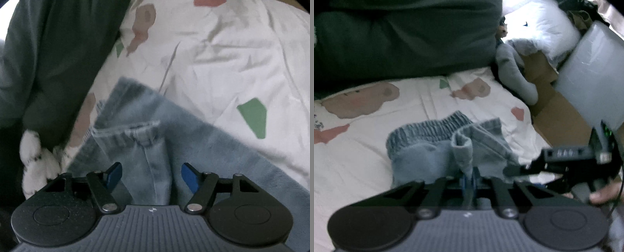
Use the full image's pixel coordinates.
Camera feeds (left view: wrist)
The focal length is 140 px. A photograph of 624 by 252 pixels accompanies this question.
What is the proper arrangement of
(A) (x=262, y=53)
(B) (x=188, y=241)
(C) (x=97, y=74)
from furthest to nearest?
(C) (x=97, y=74) → (A) (x=262, y=53) → (B) (x=188, y=241)

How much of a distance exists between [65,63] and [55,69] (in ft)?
0.12

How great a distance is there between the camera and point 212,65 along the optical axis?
0.21 m

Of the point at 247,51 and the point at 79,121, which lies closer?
the point at 247,51

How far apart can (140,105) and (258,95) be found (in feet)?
0.58

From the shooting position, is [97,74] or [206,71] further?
[97,74]

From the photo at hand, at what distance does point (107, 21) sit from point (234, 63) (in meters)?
0.35

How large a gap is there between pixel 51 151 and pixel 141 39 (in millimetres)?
537

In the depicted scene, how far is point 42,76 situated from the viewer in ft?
1.07

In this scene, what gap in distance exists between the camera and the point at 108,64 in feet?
1.25

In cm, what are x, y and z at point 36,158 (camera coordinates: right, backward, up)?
(-40.1, -35.9, -8.4)

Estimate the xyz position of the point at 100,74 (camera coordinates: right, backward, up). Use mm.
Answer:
(-170, -400, 182)

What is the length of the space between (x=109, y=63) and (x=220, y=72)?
0.32m

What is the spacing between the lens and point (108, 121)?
0.20 metres

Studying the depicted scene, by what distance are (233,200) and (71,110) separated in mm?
523

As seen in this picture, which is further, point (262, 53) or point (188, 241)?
point (262, 53)

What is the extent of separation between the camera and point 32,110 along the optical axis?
0.36 metres

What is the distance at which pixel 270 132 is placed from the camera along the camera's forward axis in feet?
0.50

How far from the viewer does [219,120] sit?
7.67 inches

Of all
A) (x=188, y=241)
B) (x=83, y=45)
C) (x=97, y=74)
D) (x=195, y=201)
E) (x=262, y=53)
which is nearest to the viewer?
(x=188, y=241)

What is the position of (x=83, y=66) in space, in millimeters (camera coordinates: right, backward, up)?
(-220, -371, 204)

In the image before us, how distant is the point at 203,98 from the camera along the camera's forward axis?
0.21m

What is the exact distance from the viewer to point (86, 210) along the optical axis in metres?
0.05
